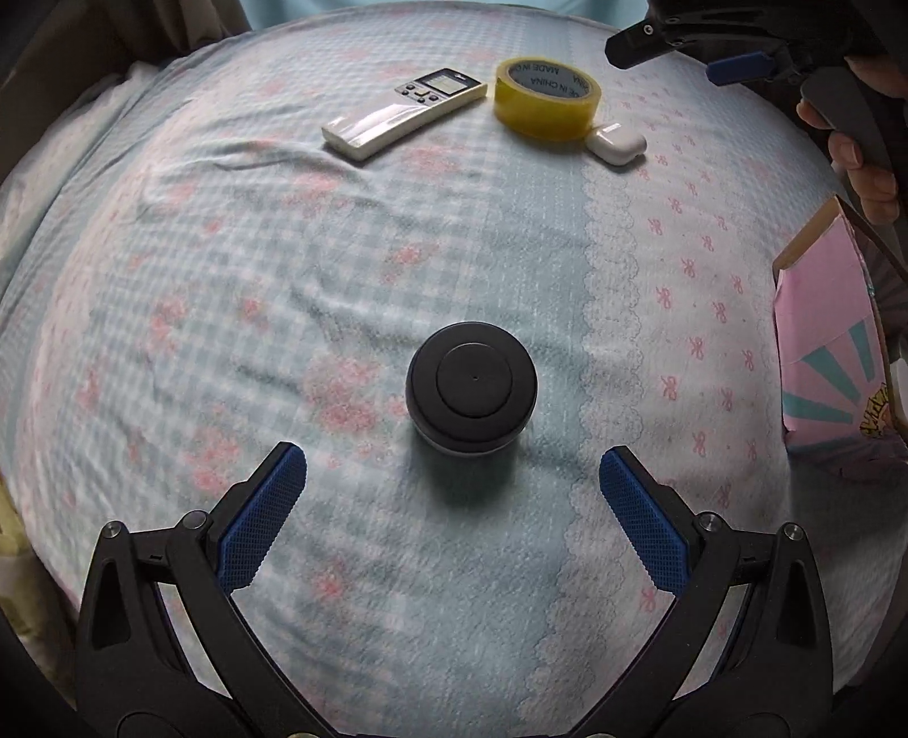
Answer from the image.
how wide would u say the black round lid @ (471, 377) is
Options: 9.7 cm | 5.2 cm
5.2 cm
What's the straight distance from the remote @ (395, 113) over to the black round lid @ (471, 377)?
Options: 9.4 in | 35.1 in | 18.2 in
9.4 in
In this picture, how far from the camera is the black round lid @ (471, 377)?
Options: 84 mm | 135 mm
135 mm
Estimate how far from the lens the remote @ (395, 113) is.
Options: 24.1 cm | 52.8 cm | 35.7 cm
24.1 cm
